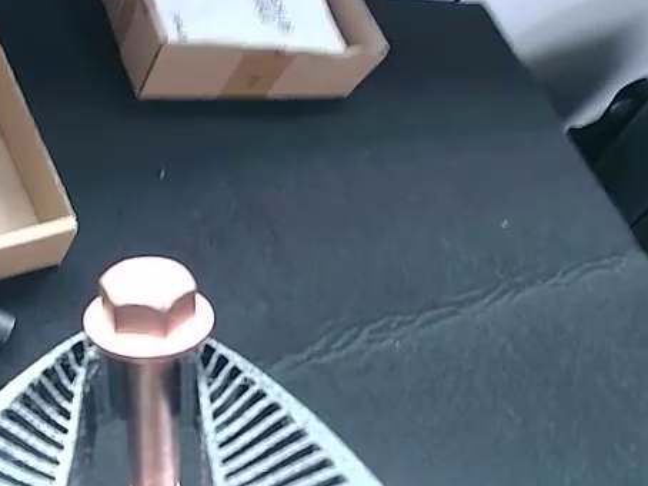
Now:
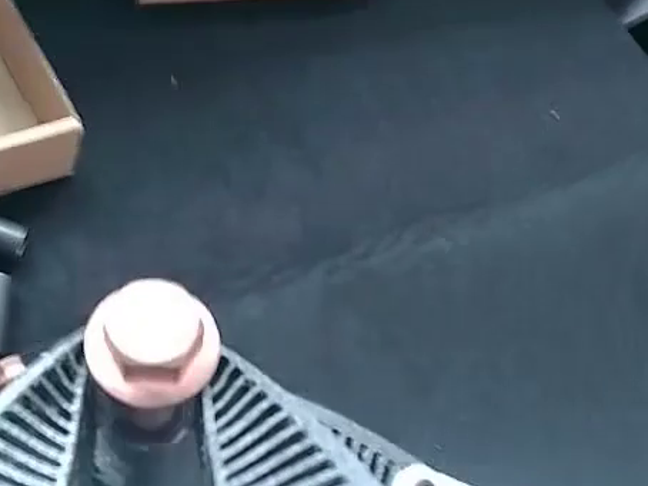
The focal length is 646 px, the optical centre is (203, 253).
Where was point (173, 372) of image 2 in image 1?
moved
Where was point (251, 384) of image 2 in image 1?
on the gripper
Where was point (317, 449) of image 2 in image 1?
on the gripper
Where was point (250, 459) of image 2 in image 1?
on the gripper
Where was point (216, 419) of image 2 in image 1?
on the gripper
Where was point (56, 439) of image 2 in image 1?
on the gripper
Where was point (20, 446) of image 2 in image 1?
on the gripper
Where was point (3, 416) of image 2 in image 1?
on the gripper
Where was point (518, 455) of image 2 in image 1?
out of view
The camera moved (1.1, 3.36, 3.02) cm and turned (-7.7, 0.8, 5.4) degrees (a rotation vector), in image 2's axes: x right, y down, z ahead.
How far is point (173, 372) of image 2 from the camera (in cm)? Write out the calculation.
Same point in image 1: it moved, so can't triangulate
Depth ≈ 11.4 cm
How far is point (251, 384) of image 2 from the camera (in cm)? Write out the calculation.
Same point in image 1: it moves with the camera, so can't triangulate
Depth ≈ 11.6 cm
